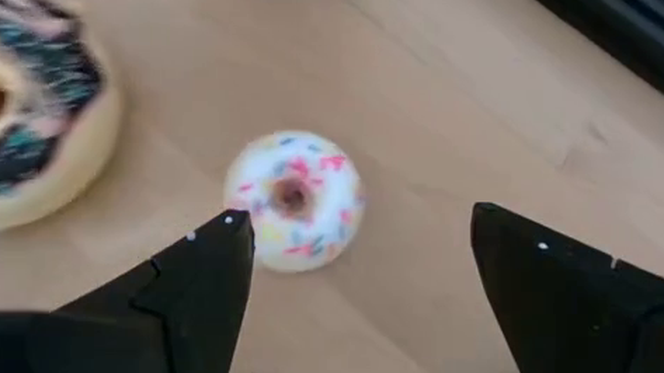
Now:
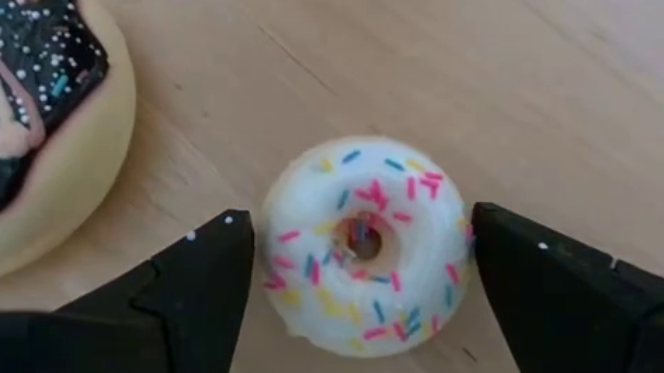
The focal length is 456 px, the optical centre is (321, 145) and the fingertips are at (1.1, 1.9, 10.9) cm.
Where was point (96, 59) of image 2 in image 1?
[99, 76]
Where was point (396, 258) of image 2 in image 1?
[311, 206]
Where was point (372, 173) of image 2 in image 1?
[298, 154]
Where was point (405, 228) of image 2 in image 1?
[318, 188]
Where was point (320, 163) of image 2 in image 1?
[264, 145]
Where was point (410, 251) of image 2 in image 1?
[320, 202]
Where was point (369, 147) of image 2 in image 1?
[296, 137]
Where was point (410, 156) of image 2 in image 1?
[323, 143]
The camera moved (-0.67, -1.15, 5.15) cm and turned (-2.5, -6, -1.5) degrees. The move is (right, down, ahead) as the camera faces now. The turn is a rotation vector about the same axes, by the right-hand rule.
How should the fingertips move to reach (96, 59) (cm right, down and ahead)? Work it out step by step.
Same point in image 1: (99, 76)
Lens distortion: small
With the camera's turn undone = (99, 76) rotated by (2.5, 6, 1.5) degrees = (156, 54)
Disparity in x = 156 - 96 = 60 px
Pixels from centre = 156 - 321 = -165 px
Depth = (focal length * move right - pixels from centre * move ahead) / disparity = (456 * (-0.67) - (-165) * 5.15) / 60 = (-305.52 - (-849.75)) / 60 = 544.23 / 60 = 9.1 cm
Right of the camera = (x - centre x) * depth / focal length = (96 - 321) * 9.1 / 456 = -4.5 cm
Down from the camera = (y - centre y) * depth / focal length = (59 - 145) * 9.1 / 456 = -1.7 cm
From the fingertips = (right, down, depth) - fingertips = (-4.5, -1.7, 9.1) - (1.1, 1.9, 10.9) = (-5.6, -3.6, -1.8) cm
Between the fingers? no
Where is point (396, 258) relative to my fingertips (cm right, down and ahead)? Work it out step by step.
Same point in image 1: (311, 206)
Lens distortion: small
With the camera's turn undone = (311, 206) rotated by (2.5, 6, 1.5) degrees = (357, 186)
Disparity in y = 186 - 258 = -72 px
Pixels from centre = 186 - 145 = 41 px
Depth = (focal length * move down - pixels from centre * move ahead) / disparity = (456 * (-1.15) - 41 * 5.15) / (-72) = (-524.4 - 211.15) / (-72) = -735.55 / (-72) = 10.2 cm
Right of the camera = (x - centre x) * depth / focal length = (396 - 321) * 10.2 / 456 = 1.7 cm
Down from the camera = (y - centre y) * depth / focal length = (258 - 145) * 10.2 / 456 = 2.5 cm
From the fingertips = (right, down, depth) - fingertips = (1.7, 2.5, 10.2) - (1.1, 1.9, 10.9) = (0.6, 0.6, -0.7) cm
Between the fingers? yes
